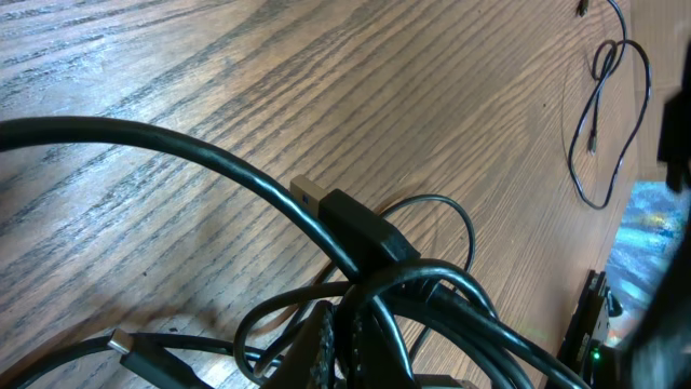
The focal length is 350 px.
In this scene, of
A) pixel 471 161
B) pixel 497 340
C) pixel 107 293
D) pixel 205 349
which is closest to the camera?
pixel 497 340

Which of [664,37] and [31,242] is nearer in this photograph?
[31,242]

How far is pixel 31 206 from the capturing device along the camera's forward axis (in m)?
0.104

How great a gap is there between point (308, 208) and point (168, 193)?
0.066 metres

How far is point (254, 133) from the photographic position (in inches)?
5.99

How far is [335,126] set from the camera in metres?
0.182

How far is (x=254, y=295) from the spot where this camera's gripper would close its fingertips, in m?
0.074

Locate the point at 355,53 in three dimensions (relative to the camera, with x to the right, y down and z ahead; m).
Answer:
(0.005, -0.077, 0.190)

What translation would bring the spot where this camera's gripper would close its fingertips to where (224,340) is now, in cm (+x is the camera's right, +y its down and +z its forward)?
(-5.1, 2.8, 5.2)

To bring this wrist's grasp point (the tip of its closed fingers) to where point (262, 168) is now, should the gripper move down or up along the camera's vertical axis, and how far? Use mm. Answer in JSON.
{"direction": "up", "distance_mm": 46}

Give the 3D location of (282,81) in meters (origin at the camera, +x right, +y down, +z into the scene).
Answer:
(-0.029, -0.052, 0.160)

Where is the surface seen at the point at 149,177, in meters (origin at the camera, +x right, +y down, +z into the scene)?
(-0.071, -0.006, 0.125)

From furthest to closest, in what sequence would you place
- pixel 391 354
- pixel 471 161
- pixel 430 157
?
pixel 471 161 > pixel 430 157 > pixel 391 354

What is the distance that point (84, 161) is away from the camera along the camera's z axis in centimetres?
11.2

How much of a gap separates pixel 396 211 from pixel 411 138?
48mm

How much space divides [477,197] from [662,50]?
2.263 feet

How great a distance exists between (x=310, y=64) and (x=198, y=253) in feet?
0.331

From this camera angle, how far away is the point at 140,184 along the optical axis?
124 millimetres

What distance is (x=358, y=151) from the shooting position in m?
0.195

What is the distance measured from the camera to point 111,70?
11.6 cm

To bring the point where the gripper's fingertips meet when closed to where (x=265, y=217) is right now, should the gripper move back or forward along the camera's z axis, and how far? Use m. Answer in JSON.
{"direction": "forward", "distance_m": 0.062}

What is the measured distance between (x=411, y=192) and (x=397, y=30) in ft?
0.329

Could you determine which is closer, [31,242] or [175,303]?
[31,242]

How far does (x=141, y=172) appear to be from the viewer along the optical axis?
12.4cm

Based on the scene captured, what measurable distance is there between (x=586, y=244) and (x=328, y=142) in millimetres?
513

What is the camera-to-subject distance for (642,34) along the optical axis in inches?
26.53

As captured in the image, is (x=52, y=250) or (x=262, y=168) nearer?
(x=52, y=250)
